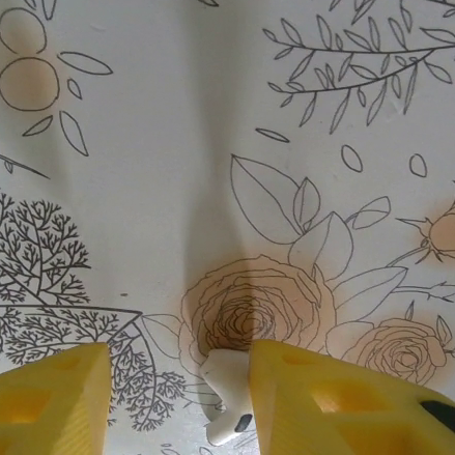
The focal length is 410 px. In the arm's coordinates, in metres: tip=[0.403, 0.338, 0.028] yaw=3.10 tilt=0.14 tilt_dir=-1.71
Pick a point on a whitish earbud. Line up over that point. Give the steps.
Whitish earbud: pixel (225, 371)
Going straight down, the gripper lands at: (179, 330)
Error right in the picture ≈ 0.011 m
Error up in the picture ≈ -0.012 m
Picture right, in the arm's axes = (cos(yaw), sin(yaw)) = (cos(3.10), sin(3.10)) = (-0.999, 0.042)
Picture up, in the arm's axes = (-sin(yaw), cos(yaw)) = (-0.042, -0.999)
Move = error right × picture right + error up × picture up = 0.011 × (-0.999, 0.042) + (-0.012) × (-0.042, -0.999) = (-0.010, 0.012) m
Target = tip + move = (0.403, 0.338) + (-0.010, 0.012) = (0.393, 0.350) m
Distance to move = √((-0.010)² + 0.012²) = 0.016 m
Already lined up (within 0.02 m)? 0.016 < 0.02, so yes
